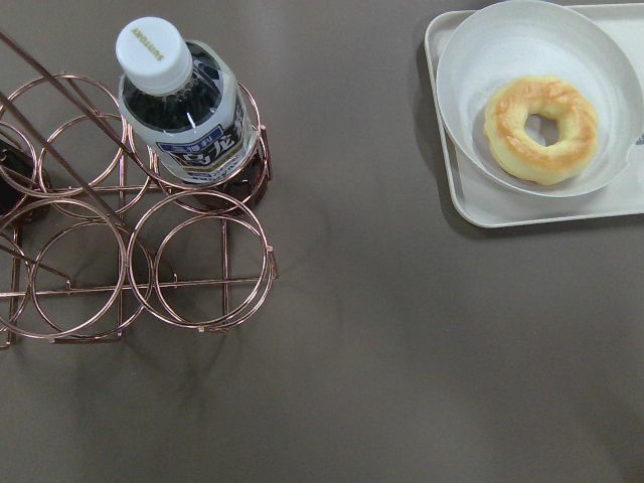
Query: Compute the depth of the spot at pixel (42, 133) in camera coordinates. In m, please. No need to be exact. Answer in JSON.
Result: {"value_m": 0.42}
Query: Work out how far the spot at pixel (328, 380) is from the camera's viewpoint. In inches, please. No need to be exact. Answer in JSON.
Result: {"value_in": 15}
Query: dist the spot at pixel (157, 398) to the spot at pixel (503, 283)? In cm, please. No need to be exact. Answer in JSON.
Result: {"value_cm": 31}
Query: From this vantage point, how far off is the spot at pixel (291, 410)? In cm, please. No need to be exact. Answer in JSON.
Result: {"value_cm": 38}
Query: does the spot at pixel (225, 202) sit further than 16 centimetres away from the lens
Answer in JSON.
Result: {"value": true}
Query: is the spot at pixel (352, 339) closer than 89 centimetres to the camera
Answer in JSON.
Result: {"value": true}
